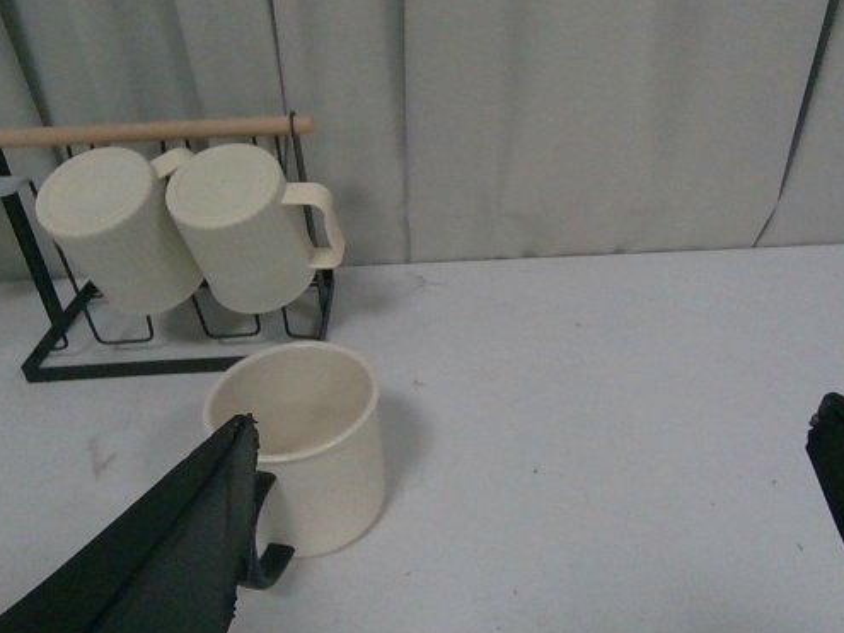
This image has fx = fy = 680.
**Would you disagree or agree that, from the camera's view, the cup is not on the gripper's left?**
Disagree

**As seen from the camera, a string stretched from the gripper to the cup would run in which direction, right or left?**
Left

